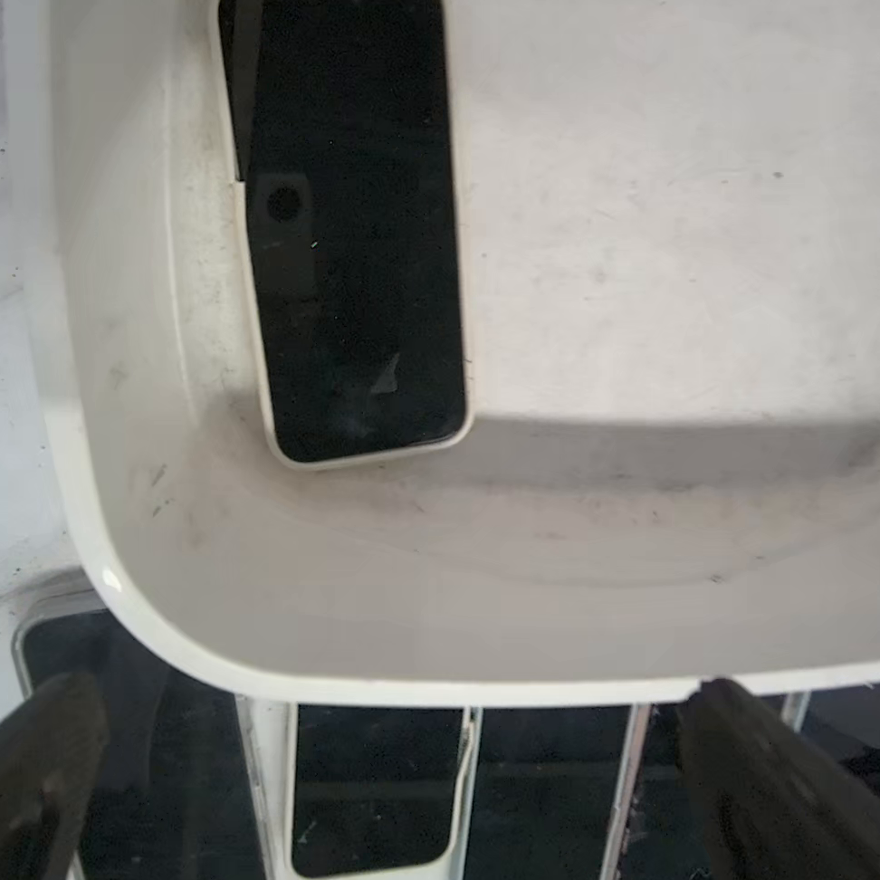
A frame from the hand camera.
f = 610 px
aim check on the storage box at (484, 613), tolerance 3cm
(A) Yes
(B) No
(B) No
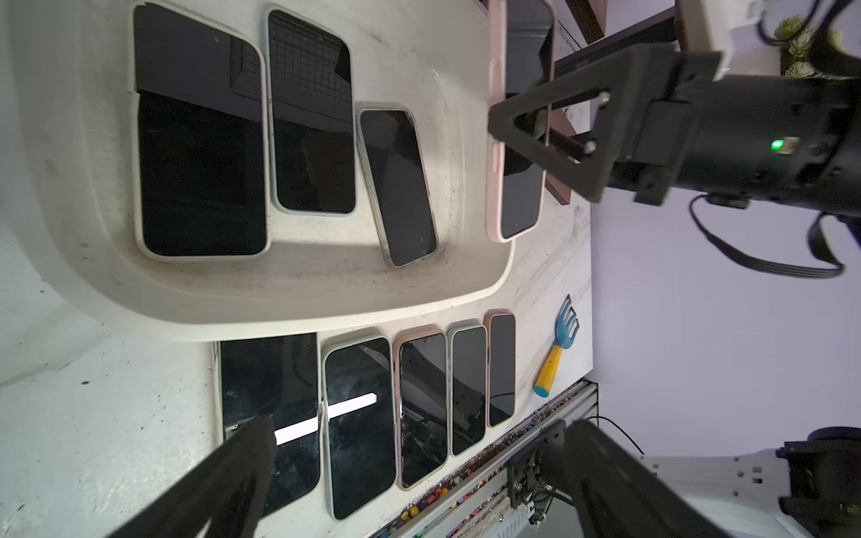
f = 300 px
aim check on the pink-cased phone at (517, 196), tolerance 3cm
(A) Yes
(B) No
(B) No
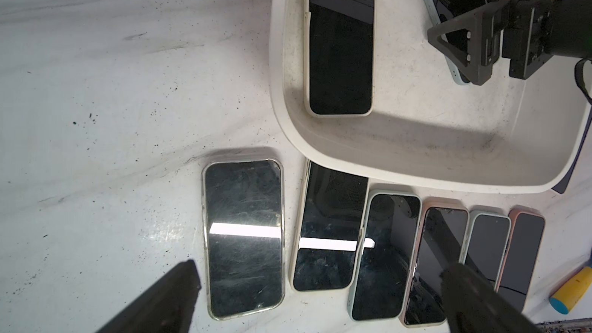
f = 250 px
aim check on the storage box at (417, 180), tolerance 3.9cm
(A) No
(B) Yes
(A) No
